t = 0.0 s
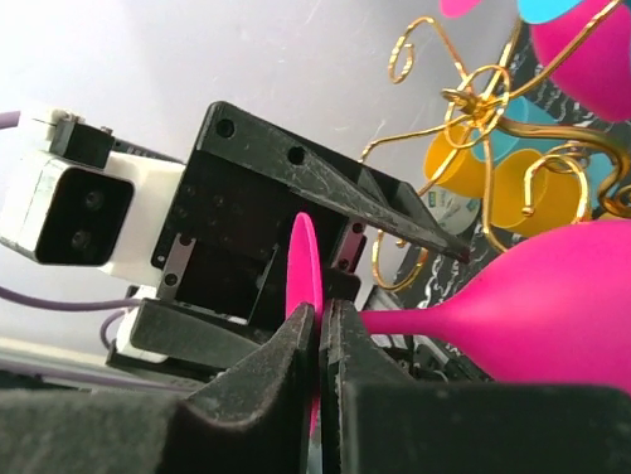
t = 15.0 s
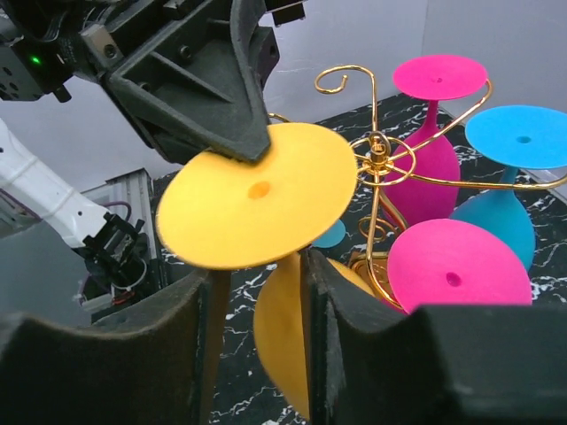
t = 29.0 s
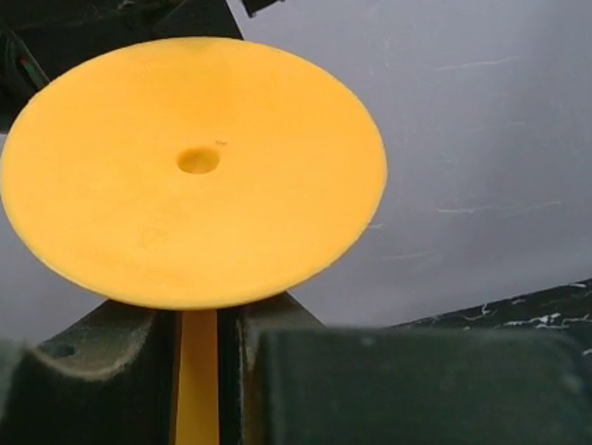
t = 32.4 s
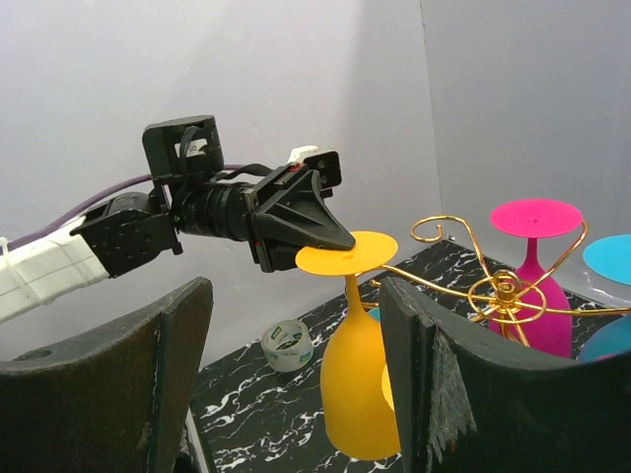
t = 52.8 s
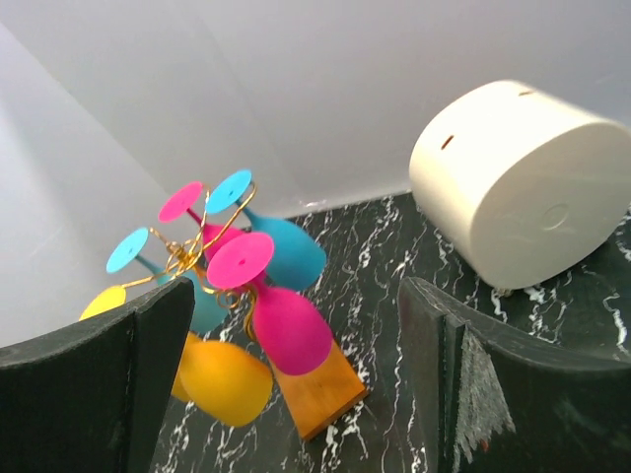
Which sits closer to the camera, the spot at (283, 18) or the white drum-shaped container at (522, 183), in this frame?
the white drum-shaped container at (522, 183)

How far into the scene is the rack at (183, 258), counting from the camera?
47.1 centimetres

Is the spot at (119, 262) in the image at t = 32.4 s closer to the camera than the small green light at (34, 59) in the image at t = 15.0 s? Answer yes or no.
no

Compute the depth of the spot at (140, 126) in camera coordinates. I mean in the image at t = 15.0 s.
18.1 centimetres

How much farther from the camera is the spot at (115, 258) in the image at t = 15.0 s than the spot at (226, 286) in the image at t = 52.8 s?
15.9 centimetres

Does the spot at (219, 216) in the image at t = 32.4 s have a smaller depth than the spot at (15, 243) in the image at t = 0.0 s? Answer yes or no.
no

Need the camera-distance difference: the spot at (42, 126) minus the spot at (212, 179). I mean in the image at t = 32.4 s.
20.5 centimetres

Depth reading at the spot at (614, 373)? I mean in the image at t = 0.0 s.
14.6 centimetres

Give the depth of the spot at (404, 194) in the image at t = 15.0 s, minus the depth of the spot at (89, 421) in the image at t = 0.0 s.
33.6 centimetres

